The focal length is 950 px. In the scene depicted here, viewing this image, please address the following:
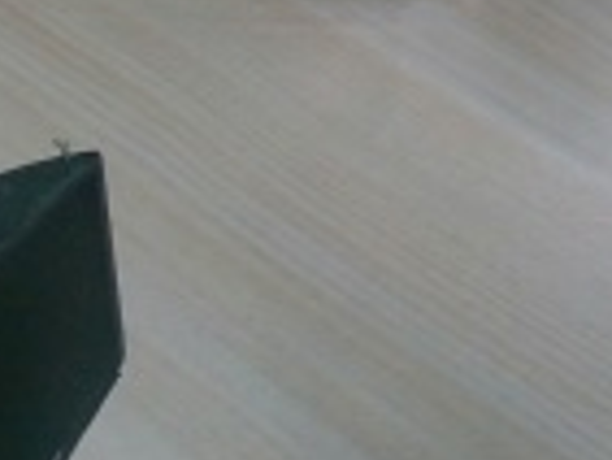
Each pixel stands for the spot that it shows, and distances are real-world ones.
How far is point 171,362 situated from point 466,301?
6.0cm

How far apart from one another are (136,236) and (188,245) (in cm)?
1.1

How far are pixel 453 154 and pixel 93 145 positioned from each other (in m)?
0.080

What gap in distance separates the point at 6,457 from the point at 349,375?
4.73 inches

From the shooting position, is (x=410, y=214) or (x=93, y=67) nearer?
(x=410, y=214)

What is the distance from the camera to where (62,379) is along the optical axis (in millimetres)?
83

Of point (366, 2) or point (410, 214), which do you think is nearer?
point (410, 214)

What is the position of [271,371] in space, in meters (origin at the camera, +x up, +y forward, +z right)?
(-0.027, 0.195, -0.006)

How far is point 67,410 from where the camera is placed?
8.5 centimetres

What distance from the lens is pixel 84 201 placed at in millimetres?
85

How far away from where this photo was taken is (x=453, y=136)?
209mm

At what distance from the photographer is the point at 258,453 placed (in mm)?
190

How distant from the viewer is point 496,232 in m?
0.199

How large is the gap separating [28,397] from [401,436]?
11.8cm

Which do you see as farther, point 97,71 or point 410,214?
point 97,71

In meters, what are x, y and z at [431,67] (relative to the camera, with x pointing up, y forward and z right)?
(0.038, 0.216, 0.029)

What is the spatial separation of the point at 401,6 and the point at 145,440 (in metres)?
0.111

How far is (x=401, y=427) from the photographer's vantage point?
0.615 feet

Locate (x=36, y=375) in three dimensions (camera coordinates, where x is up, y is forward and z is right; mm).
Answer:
(-11, 80, -20)

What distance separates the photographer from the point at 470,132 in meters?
0.208

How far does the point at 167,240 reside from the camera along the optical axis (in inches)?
8.22
